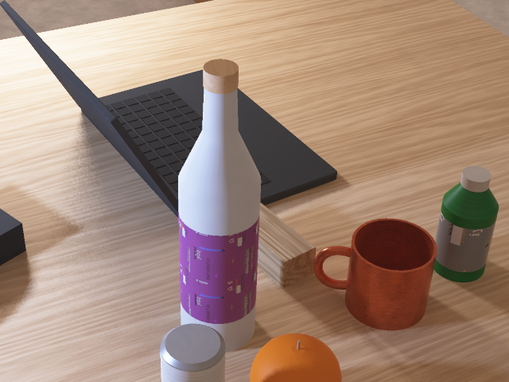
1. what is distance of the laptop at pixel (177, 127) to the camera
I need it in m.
approx. 1.244 metres
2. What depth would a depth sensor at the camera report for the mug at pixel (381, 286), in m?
approx. 0.934 metres
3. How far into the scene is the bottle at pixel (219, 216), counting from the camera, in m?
approx. 0.832 metres
